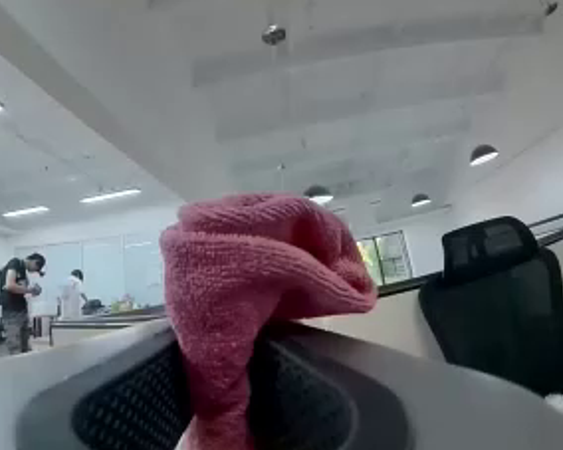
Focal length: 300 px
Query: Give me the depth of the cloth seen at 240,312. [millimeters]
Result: 86 mm.
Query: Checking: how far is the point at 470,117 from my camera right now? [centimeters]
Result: 503.8 cm.
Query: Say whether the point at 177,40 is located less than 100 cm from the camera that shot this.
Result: Nope.
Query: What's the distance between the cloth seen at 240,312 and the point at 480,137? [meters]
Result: 6.360 m.
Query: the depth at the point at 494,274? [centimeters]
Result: 88.9 cm.
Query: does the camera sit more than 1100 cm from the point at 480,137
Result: Nope.
